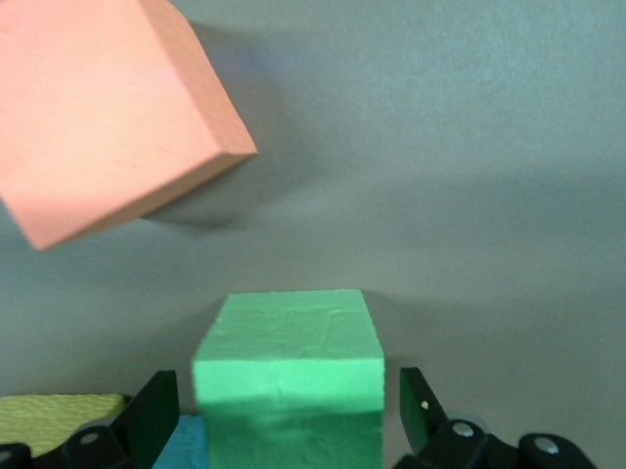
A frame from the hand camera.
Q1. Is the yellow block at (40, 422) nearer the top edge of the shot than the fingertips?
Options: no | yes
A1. no

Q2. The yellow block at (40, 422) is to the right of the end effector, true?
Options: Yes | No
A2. No

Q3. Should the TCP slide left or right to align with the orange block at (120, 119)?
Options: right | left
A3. left

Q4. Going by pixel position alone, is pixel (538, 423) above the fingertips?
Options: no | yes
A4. no

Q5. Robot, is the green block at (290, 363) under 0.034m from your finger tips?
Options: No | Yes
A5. No

